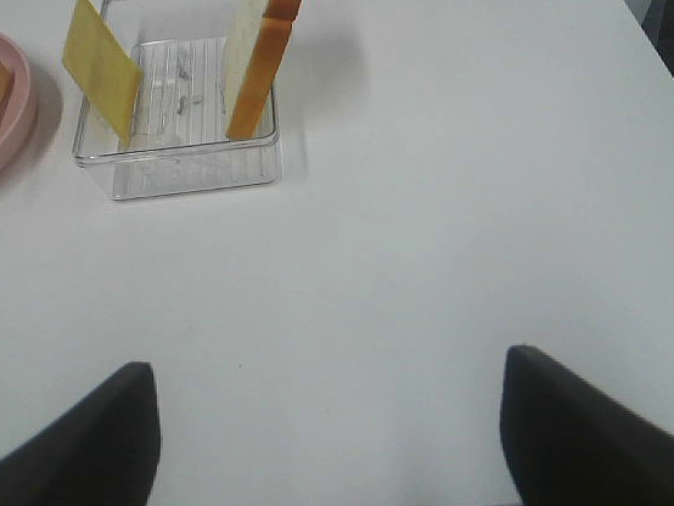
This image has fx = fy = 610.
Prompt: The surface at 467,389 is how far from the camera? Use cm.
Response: About 34.1 cm

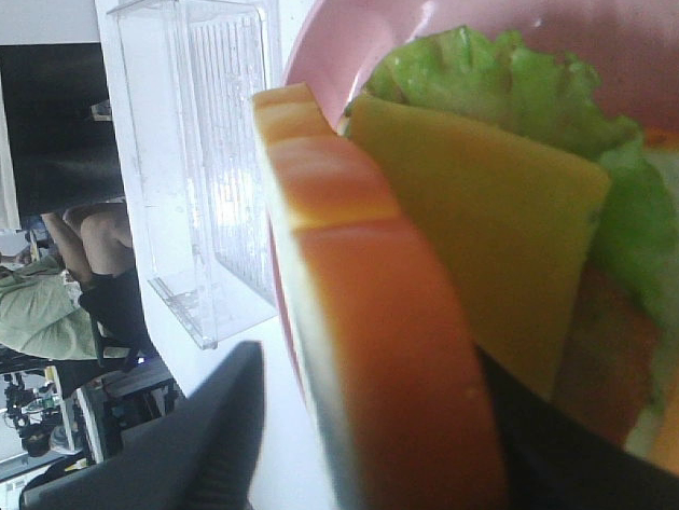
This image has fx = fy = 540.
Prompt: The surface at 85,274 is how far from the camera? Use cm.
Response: About 178.5 cm

